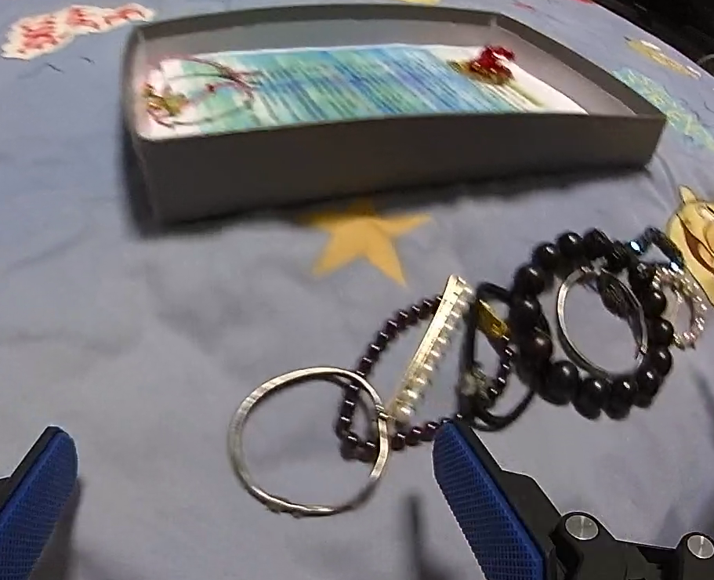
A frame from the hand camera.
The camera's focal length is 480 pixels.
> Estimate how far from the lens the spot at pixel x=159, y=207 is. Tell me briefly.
Estimated at 163 mm.
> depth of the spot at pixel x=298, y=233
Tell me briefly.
179 mm, roughly.
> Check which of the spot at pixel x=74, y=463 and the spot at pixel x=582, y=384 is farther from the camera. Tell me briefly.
The spot at pixel x=582, y=384 is the more distant one.
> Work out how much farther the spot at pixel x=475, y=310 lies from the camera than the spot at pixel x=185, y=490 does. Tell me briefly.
59 mm more distance.
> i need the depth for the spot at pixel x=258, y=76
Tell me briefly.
280 mm or so.
